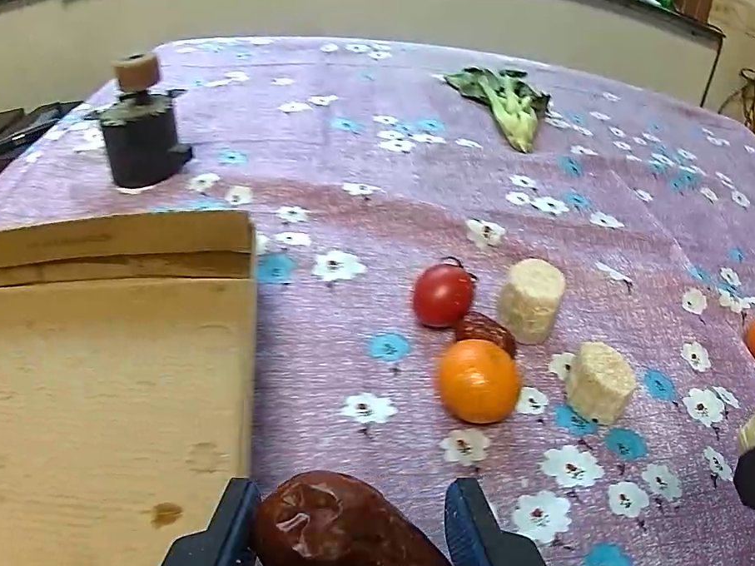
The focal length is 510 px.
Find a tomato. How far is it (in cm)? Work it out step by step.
Location: (444, 292)
Edges: (417, 319), (466, 270)
Size in pixels = √((466 − 417)² + (319 − 270)²) = 69 px
Actual size ≈ 3.3 cm
Depth = focal length × actual size ÷ size in pixels = 510 × 3.3 ÷ 69 = 24.4 cm
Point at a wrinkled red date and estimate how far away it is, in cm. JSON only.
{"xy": [337, 548], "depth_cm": 9.5}
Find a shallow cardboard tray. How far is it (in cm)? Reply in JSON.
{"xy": [42, 412], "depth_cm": 20.1}
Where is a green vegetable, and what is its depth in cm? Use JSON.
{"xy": [513, 104], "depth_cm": 41.5}
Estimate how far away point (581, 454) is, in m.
0.206
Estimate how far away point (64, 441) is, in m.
0.193
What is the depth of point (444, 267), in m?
0.242
